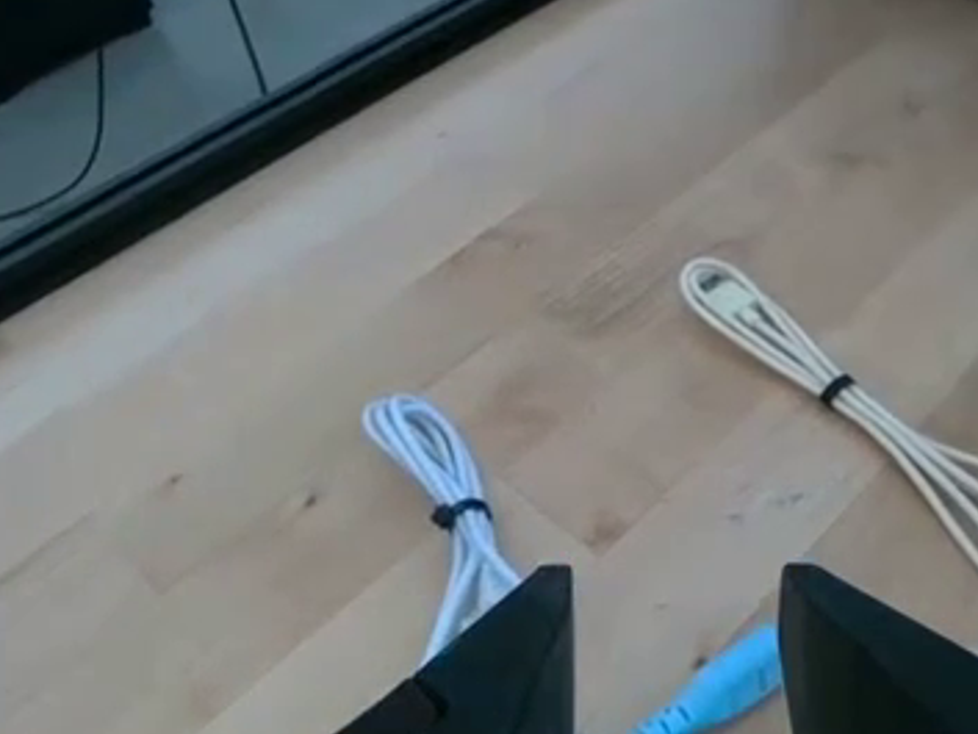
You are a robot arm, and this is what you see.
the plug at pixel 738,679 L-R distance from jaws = Right: 2.9cm
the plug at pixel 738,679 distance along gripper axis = 10.8cm
